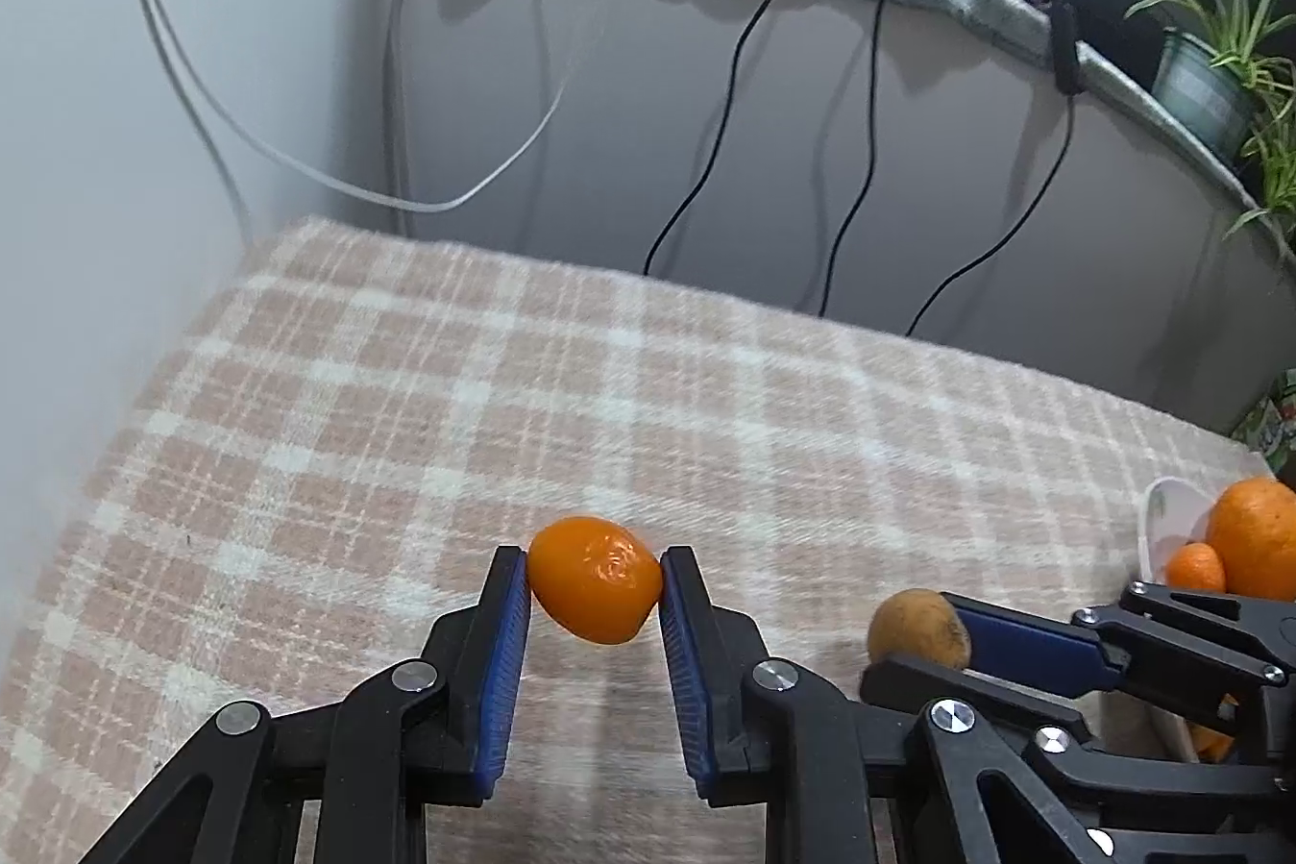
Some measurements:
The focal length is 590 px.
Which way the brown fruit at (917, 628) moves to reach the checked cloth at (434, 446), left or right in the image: left.
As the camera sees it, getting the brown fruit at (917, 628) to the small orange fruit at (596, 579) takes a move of 7.7 cm left, 1.9 cm up and 0.8 cm back.
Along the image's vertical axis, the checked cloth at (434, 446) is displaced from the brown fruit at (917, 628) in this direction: up.
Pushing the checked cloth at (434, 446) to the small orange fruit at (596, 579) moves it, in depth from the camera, closer
